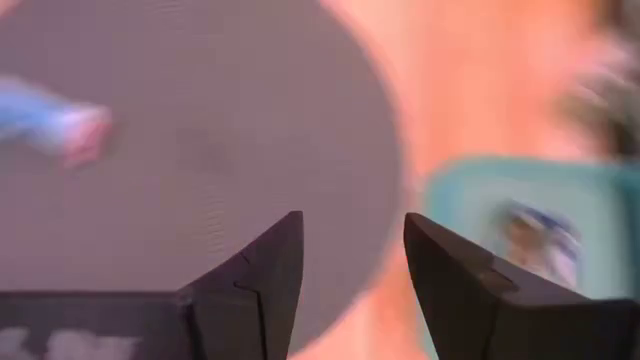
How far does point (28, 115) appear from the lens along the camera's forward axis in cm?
23.5

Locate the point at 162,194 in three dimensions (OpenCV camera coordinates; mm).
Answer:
(-125, 12, 257)

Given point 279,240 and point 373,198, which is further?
point 373,198

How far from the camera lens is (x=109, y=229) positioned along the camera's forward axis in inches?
9.67

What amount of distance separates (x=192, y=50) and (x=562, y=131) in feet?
1.277

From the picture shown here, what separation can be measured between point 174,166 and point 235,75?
94 millimetres

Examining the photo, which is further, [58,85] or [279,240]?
[58,85]

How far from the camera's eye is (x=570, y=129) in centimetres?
35.7

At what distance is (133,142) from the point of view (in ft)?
0.846

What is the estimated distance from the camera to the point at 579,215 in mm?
343

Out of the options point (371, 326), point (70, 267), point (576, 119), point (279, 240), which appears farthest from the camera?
point (576, 119)

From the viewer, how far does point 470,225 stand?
31.3 cm

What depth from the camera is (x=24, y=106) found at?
0.237m

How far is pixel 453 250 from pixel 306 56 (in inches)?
10.27

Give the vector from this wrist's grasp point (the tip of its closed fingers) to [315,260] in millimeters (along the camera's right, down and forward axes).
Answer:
(-14, 51, 168)

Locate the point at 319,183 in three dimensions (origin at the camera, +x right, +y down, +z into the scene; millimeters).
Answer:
(0, 4, 287)

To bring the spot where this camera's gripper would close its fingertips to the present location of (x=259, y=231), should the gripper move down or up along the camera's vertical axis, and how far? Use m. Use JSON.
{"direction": "down", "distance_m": 0.025}

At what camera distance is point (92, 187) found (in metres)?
0.247

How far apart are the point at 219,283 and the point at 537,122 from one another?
1.290 feet

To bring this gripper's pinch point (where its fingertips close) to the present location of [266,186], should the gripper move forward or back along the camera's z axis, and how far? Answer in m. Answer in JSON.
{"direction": "forward", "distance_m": 0.167}

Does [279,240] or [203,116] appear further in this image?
[203,116]

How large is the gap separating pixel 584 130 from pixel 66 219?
1.668 ft

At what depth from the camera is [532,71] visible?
1.169 ft

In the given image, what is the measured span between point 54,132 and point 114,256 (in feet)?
0.342

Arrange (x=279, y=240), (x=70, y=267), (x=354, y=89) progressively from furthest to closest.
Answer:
(x=354, y=89) > (x=70, y=267) > (x=279, y=240)

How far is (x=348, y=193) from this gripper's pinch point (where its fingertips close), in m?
0.183

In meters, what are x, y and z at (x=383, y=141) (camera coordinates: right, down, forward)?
(0.060, -0.036, 0.305)
